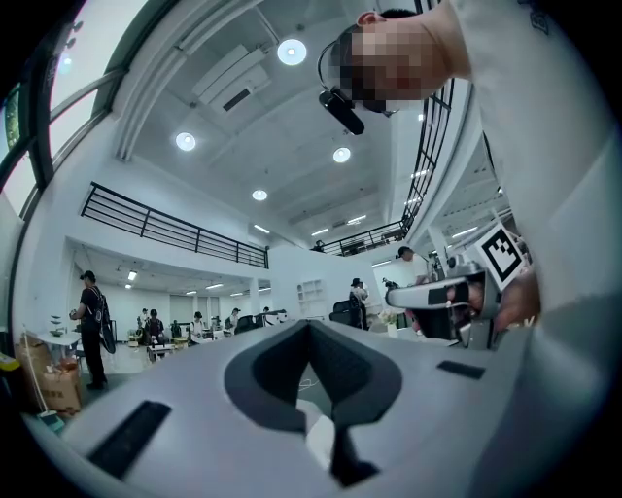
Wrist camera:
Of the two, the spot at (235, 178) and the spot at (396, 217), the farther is the spot at (396, 217).
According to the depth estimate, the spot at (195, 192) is 3.83m from the camera.
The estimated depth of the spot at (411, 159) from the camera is 4.62m.
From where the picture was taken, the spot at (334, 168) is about 5.55m away.
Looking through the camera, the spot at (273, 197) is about 6.55m away.
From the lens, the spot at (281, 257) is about 5.77m away.
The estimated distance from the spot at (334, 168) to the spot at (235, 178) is 3.99m.
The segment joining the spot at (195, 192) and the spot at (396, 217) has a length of 10.86m.
